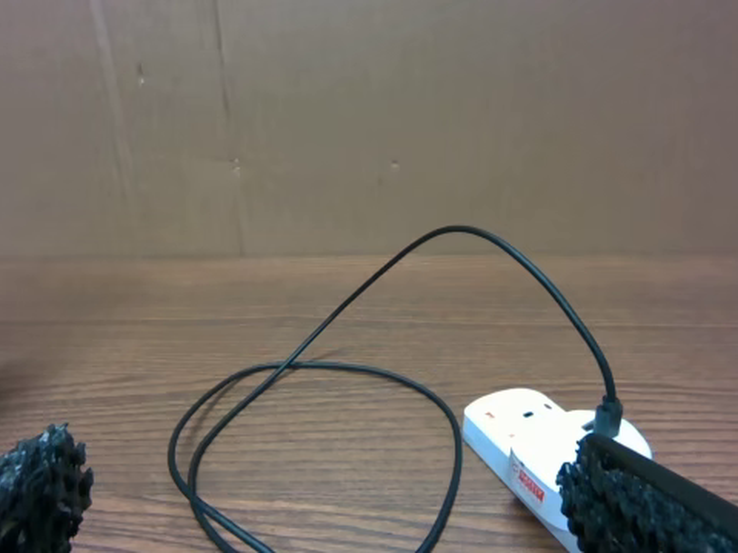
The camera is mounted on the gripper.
Measure how far the spot at pixel <545, 452> and the spot at pixel <634, 519> are from each other.
1: 20 cm 2: 37 cm
Answer: 1
Let me check the distance from the spot at pixel <402, 234> to the spot at pixel <82, 297>.
1: 80 cm 2: 165 cm 3: 38 cm 4: 19 cm
Answer: 3
How far back is the spot at pixel <691, 295> relative to the spot at pixel <545, 452>, as seen by the camera?
1: 26 cm 2: 13 cm 3: 54 cm
Answer: 1
Is the spot at pixel <437, 103> in excess of 70 cm from the lens?
1: Yes 2: No
Answer: 2
What's the depth to the spot at pixel <634, 519>?
1: 8 cm 2: 15 cm 3: 30 cm
Answer: 1
Is the gap between the camera and the spot at pixel <402, 234> smaller than 100 cm?
1: Yes 2: No
Answer: 1
What distance separates the spot at pixel <443, 205> from the camera?
1: 61 cm 2: 37 cm 3: 166 cm 4: 101 cm
Answer: 1
